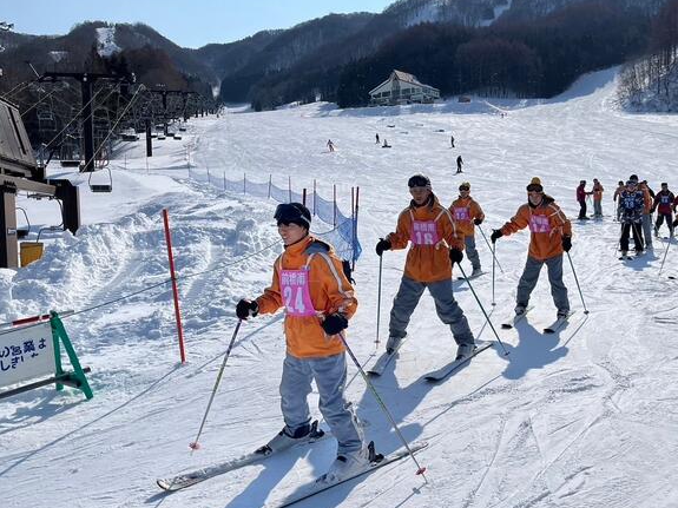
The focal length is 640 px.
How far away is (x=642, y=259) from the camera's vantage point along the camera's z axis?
41.7 ft

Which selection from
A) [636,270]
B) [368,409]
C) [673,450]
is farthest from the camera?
[636,270]

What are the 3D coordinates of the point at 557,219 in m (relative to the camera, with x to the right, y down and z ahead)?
(2.73, -0.43, 7.85)

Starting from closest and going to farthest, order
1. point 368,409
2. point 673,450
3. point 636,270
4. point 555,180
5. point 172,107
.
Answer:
point 673,450 → point 368,409 → point 636,270 → point 555,180 → point 172,107

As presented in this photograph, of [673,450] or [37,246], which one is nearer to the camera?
[673,450]

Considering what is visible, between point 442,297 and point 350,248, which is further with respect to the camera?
point 350,248

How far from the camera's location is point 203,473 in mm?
4369

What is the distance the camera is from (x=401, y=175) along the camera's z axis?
112 ft

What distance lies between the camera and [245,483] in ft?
13.9

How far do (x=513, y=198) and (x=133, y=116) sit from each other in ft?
138

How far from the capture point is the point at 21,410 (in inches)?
229

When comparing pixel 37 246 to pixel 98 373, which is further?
pixel 37 246

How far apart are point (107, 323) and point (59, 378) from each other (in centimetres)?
243

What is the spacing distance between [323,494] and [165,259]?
353 inches

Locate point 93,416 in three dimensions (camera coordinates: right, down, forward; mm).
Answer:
(-2113, 1406, 5672)

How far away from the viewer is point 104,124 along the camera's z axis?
192ft

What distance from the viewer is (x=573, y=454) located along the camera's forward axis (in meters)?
4.44

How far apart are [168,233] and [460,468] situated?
12.7 ft

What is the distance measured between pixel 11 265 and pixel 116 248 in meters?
3.25

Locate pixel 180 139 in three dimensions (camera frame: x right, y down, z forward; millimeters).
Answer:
(-14254, -10382, 58711)

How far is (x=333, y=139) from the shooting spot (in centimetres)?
5183

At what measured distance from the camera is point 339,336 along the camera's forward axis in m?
4.16

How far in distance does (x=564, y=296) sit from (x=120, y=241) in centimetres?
962
